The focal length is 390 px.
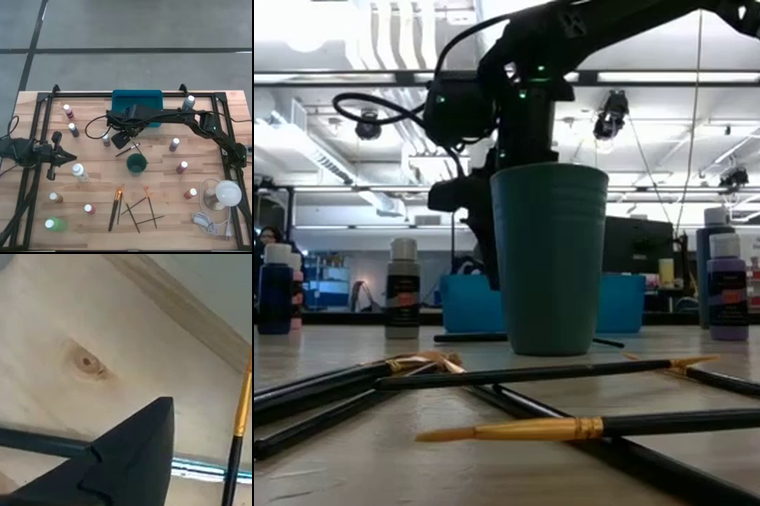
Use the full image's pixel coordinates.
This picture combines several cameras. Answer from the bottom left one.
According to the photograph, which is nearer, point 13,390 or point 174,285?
point 174,285

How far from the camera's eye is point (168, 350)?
15.5cm

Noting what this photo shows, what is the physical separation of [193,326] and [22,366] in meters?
0.070

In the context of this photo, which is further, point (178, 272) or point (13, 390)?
point (13, 390)

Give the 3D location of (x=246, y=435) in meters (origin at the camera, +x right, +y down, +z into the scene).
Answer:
(0.050, 0.023, 0.158)

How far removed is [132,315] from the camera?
0.154m

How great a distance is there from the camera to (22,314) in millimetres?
162

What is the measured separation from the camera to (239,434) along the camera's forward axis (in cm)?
15.7

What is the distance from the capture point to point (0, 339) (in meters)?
0.167

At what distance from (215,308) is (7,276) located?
8.0 cm

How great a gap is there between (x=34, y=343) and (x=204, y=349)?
6.7 centimetres

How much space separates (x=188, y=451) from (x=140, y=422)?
0.262 feet

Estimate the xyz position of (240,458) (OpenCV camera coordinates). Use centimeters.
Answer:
(4.8, 3.3, 16.1)

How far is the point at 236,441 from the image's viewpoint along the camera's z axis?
0.518 feet

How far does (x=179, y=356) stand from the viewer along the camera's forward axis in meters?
0.155

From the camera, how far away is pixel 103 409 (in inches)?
6.55
